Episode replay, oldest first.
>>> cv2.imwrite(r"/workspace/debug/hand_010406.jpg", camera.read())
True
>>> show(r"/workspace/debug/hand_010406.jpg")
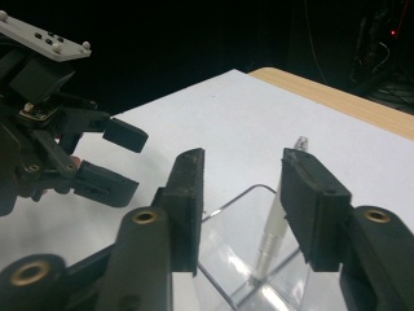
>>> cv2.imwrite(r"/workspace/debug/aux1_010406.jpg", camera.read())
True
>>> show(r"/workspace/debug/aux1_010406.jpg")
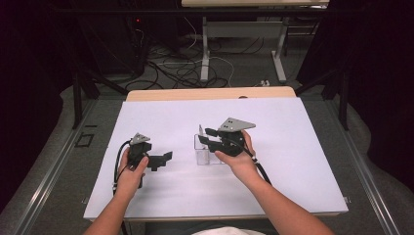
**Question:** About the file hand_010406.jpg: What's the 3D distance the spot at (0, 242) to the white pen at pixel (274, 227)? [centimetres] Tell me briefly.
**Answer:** Estimated: 27.6 cm.

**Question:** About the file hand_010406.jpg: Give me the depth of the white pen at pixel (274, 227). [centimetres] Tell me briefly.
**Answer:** Close to 15.3 cm.

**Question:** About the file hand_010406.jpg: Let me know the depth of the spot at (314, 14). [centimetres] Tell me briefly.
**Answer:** Around 146.1 cm.

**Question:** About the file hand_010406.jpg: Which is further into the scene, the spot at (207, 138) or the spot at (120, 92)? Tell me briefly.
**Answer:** The spot at (120, 92) is more distant.

